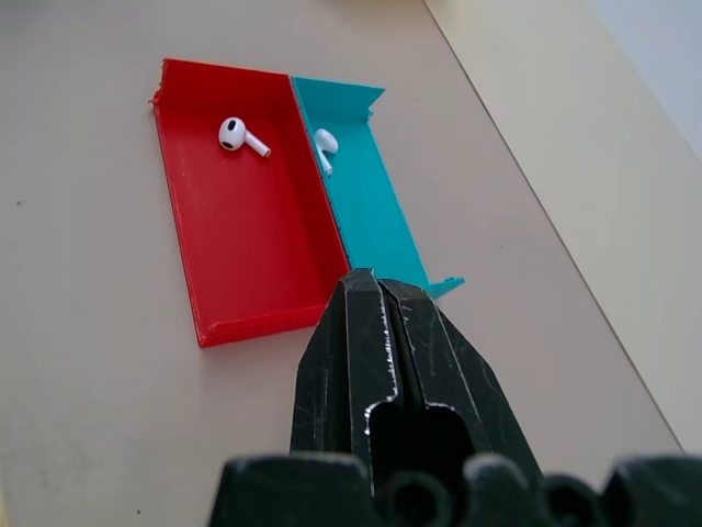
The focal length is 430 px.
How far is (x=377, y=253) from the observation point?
0.27 meters

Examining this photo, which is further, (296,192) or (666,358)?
(666,358)

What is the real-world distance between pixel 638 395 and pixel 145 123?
38.6 cm

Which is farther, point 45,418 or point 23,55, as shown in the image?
point 23,55

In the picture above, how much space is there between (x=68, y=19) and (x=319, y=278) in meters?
0.21

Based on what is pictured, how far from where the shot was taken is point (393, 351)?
6.5 centimetres

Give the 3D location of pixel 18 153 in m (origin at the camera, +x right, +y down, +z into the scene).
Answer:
(-0.154, -0.052, 0.202)

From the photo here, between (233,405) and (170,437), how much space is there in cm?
2.8

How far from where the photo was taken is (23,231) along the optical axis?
0.620 ft

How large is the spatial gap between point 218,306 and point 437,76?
12.20 inches

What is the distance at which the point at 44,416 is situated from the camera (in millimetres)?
164

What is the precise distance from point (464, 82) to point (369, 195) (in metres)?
0.21

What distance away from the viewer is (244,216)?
24.0cm

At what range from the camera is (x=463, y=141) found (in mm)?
373

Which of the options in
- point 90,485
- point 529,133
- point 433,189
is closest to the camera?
point 90,485

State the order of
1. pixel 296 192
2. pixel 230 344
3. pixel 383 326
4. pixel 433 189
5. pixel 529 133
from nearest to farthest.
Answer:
pixel 383 326 < pixel 230 344 < pixel 296 192 < pixel 433 189 < pixel 529 133

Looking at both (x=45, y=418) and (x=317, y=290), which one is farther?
(x=317, y=290)

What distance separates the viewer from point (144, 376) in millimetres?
185

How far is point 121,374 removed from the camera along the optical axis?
181mm

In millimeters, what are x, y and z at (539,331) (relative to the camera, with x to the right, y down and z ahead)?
(137, 48, 309)

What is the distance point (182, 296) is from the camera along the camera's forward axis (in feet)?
0.68

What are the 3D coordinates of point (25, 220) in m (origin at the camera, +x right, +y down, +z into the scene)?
(-0.142, -0.019, 0.191)

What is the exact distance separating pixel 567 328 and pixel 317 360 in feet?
1.01
